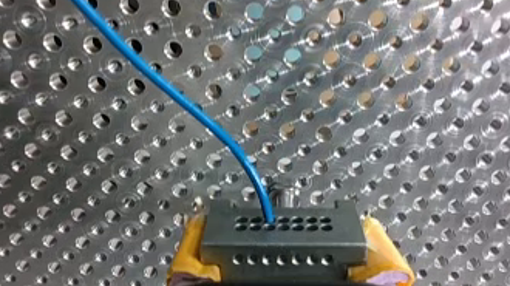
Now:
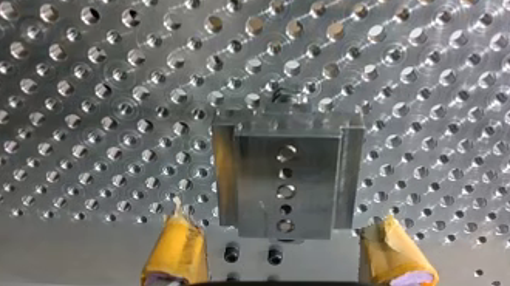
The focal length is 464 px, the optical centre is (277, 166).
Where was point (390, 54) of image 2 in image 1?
[373, 153]
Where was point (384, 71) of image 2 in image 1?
[368, 168]
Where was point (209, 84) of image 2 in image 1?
[208, 179]
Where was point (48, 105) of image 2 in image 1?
[56, 200]
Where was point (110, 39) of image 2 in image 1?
[118, 140]
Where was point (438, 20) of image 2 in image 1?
[414, 124]
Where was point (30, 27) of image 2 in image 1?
[45, 130]
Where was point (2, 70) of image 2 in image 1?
[15, 168]
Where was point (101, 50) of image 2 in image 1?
[109, 150]
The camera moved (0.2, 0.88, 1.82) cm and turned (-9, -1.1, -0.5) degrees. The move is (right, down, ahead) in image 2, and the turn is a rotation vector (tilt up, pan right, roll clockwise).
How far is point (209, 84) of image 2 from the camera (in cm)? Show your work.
Same point in image 1: (208, 179)
Lens distortion: small
With the camera's turn undone = (208, 179) rotated by (9, 1.1, 0.5) degrees = (217, 105)
Shift in y = 105 − 84 = 21 px
Pixels from centre = 105 − 166 = -61 px
Depth = (focal length × move down − pixels from centre × move ahead) ÷ shift = (464 × 0.88 − (-61) × 1.82) ÷ 21 = (408.32 − (-111.02)) ÷ 21 = 519.34 ÷ 21 = 24.7 cm
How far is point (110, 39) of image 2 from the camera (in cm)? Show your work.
Same point in image 1: (118, 140)
Lens distortion: small
With the camera's turn undone = (118, 140) rotated by (9, 1.1, 0.5) degrees = (125, 65)
Shift in y = 65 − 39 = 26 px
Pixels from centre = 65 − 166 = -101 px
Depth = (focal length × move down − pixels from centre × move ahead) ÷ shift = (464 × 0.88 − (-101) × 1.82) ÷ 26 = (408.32 − (-183.82)) ÷ 26 = 592.14 ÷ 26 = 22.8 cm
